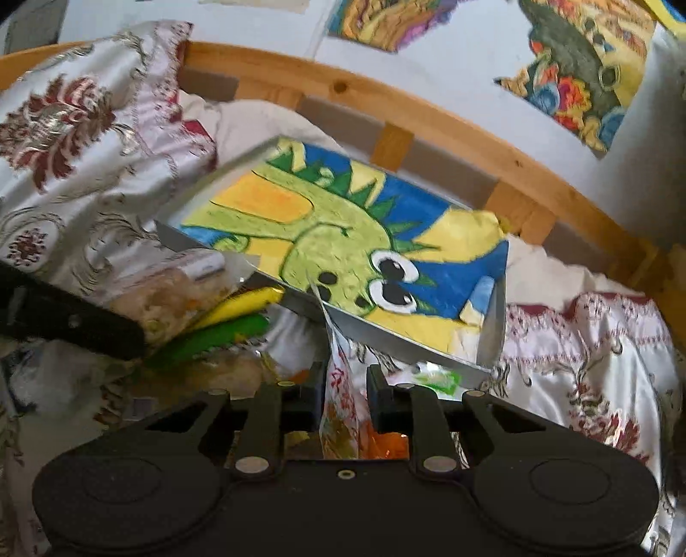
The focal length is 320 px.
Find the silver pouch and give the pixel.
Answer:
[341,386]

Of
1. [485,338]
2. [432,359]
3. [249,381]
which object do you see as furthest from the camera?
[485,338]

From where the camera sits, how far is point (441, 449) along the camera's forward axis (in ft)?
0.20

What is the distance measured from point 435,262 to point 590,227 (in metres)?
0.31

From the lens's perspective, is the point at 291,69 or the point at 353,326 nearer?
the point at 353,326

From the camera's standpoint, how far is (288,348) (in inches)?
10.04

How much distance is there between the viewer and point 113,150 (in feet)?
1.00

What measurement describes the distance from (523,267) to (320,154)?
0.33 m

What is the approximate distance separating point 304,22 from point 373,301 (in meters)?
0.51

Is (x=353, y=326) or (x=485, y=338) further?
(x=485, y=338)

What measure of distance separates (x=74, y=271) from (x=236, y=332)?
0.17 m

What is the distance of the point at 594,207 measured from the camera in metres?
0.39

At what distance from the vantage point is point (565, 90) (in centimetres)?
35.6

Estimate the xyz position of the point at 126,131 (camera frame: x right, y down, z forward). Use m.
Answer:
(-0.304, -0.227, 0.323)

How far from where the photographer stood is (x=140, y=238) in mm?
294

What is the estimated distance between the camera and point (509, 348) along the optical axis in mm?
316

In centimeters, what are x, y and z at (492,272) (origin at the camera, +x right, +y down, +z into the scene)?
(17.0, -2.7, 34.6)

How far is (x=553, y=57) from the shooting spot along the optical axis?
331mm
